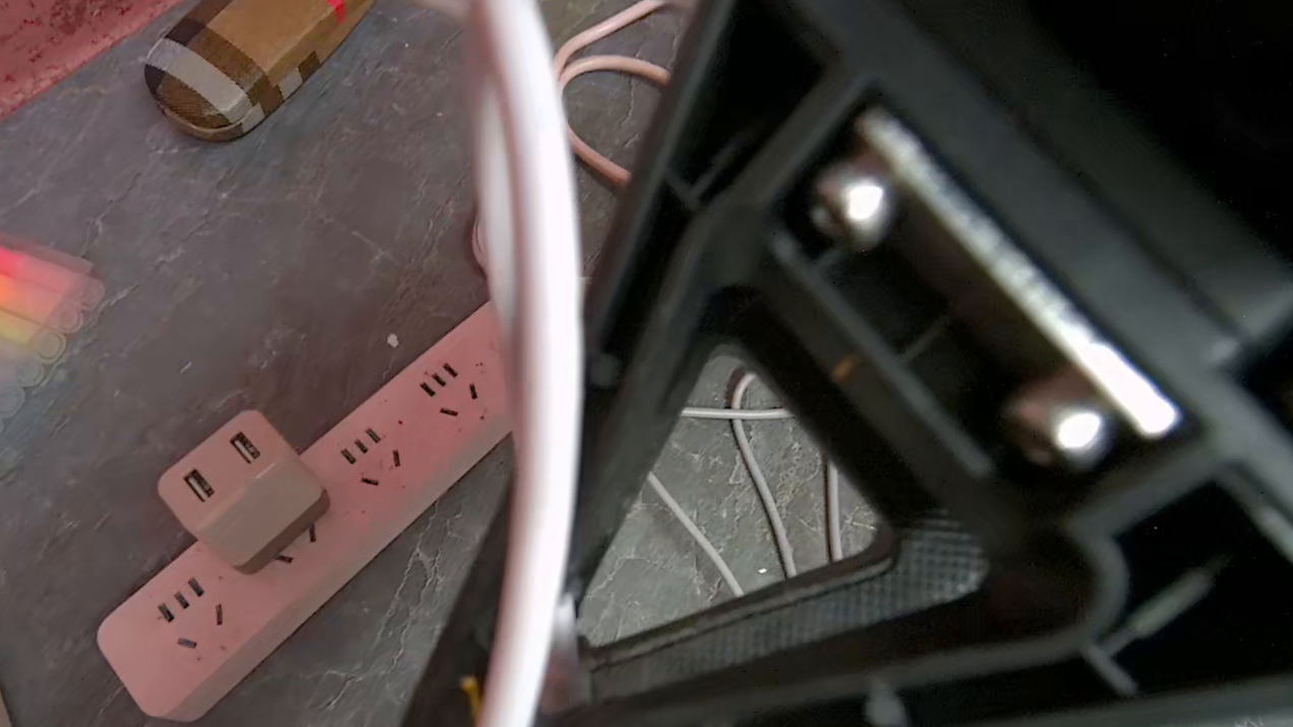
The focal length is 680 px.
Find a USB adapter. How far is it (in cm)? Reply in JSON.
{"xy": [244, 495], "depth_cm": 22.4}
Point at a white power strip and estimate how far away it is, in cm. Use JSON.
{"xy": [184, 641], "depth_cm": 24.8}
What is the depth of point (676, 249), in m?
0.061
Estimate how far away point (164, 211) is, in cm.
36.8
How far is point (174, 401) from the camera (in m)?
0.321
